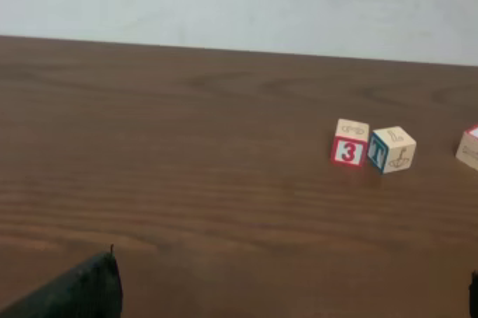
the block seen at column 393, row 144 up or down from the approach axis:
down
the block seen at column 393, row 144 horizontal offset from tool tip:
right: 8.4 centimeters
